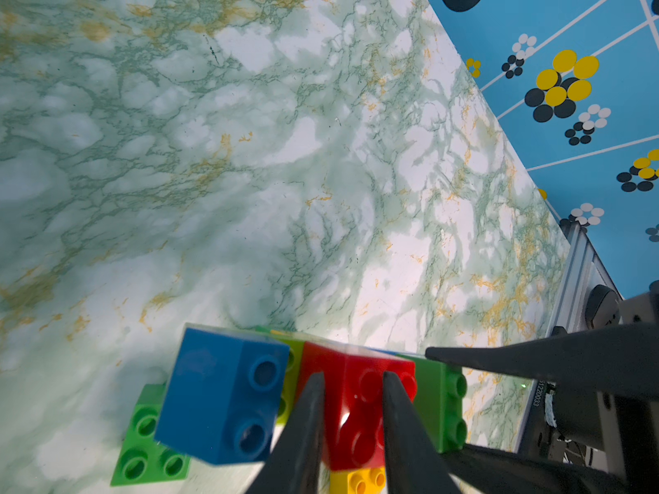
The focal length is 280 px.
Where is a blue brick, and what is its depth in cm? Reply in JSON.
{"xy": [217, 419], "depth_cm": 7.9}
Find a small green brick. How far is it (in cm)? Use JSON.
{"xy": [439, 379], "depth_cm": 11.9}
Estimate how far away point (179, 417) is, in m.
0.084
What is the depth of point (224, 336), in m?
0.089
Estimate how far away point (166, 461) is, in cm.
13.3
